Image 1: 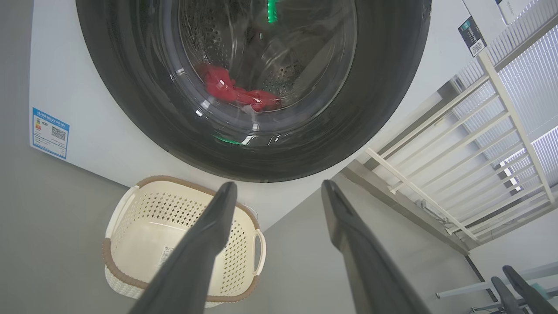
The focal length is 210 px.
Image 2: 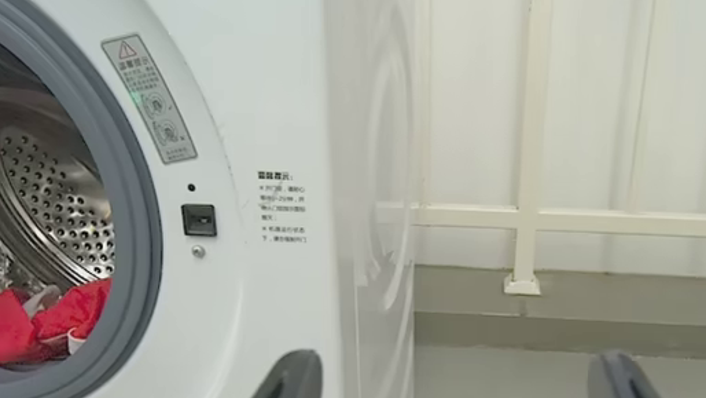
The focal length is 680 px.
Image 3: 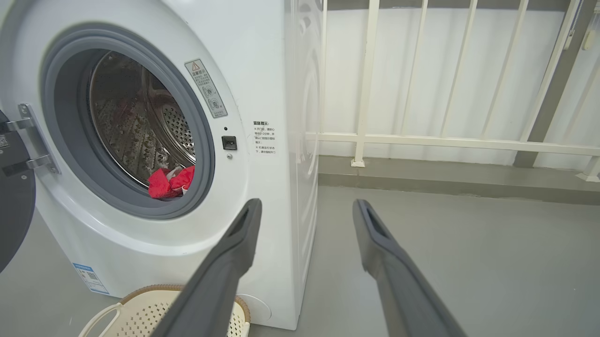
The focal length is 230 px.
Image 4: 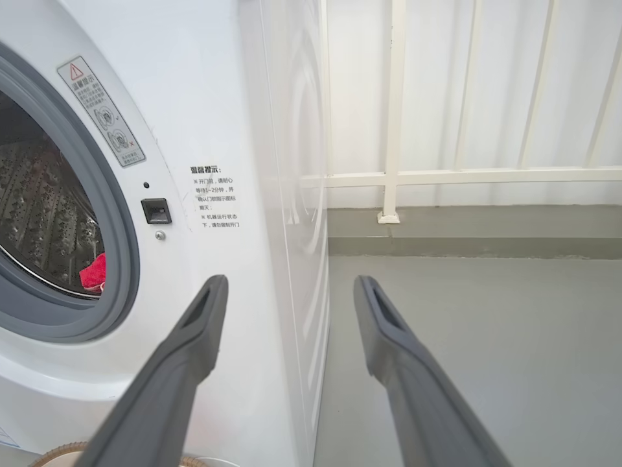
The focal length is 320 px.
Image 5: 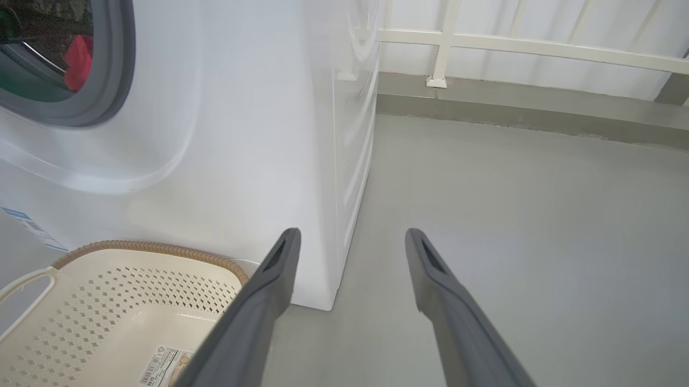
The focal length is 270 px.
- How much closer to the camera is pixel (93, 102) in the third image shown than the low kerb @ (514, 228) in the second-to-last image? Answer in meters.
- 0.62 m.
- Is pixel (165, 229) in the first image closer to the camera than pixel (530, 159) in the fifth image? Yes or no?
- Yes.
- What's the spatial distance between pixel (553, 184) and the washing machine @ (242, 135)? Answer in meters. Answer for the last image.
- 0.80 m.
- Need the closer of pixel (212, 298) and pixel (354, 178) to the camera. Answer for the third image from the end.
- Pixel (212, 298).
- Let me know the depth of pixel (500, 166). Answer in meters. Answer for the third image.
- 1.25 m.
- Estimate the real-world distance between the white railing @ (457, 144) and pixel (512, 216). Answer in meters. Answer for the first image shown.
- 1.26 m.
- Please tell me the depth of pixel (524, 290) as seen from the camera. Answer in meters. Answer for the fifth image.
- 0.47 m.
